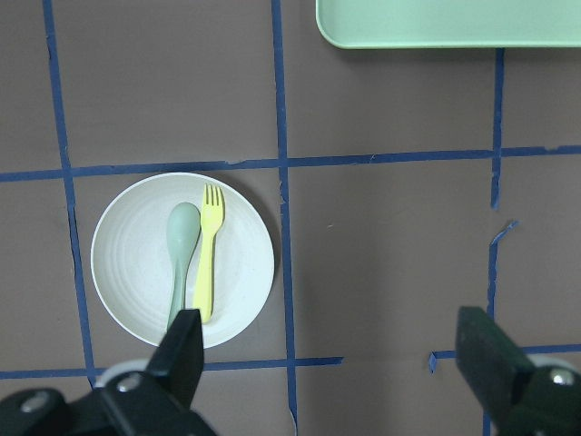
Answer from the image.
Prompt: The plate at (127,272): nearer than 700 millimetres to the end effector's fingertips?
Response: yes

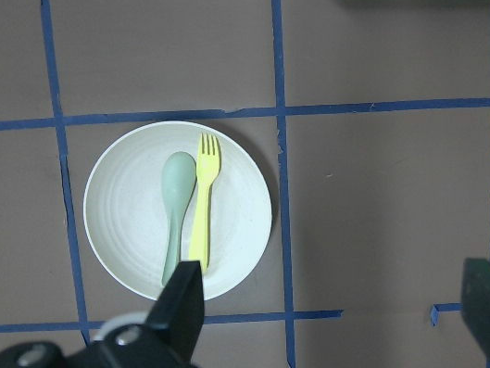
Prompt: The pale-yellow fork at (201,214): nearer than 800 millimetres to the end effector's fingertips?
Response: yes

